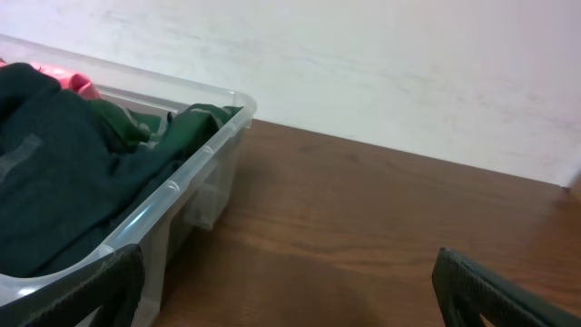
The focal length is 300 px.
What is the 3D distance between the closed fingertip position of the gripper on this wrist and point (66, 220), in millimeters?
143

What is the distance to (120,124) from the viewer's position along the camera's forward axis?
10.18 inches

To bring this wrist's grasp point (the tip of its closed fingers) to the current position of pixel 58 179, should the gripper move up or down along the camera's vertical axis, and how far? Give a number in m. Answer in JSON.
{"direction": "up", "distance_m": 0.025}

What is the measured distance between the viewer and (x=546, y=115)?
1.825ft

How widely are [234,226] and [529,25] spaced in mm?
580

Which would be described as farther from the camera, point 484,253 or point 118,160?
point 484,253

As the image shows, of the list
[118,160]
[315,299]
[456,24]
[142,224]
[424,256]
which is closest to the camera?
[142,224]

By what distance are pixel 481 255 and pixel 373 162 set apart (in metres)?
0.232

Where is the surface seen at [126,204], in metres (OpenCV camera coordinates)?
(-0.096, 0.025, 0.174)

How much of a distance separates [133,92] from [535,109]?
68.5 cm

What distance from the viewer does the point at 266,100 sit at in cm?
59.9

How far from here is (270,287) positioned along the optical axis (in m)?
0.286

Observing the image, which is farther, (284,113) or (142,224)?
(284,113)

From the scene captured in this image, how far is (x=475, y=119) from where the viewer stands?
574mm

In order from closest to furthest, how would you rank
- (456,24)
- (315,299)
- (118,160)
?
(118,160), (315,299), (456,24)

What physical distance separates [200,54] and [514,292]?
1.957 feet

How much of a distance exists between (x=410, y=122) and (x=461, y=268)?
1.822ft

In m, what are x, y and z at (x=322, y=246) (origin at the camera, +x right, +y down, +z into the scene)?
(0.041, 0.099, 0.346)

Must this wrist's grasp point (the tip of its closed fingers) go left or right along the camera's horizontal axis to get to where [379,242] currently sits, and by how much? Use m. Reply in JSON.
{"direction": "right", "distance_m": 0.115}

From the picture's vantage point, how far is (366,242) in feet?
1.201

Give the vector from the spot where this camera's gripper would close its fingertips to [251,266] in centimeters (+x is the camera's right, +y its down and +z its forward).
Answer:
(-3.8, 7.2, 20.8)

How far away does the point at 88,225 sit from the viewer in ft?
0.540

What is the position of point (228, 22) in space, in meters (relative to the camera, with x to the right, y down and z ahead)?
(-0.108, -0.255, 0.535)

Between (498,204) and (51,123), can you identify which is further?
(498,204)

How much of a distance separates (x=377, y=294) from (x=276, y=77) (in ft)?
1.386

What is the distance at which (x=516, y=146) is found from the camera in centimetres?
59.1

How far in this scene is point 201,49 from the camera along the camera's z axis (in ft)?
1.845
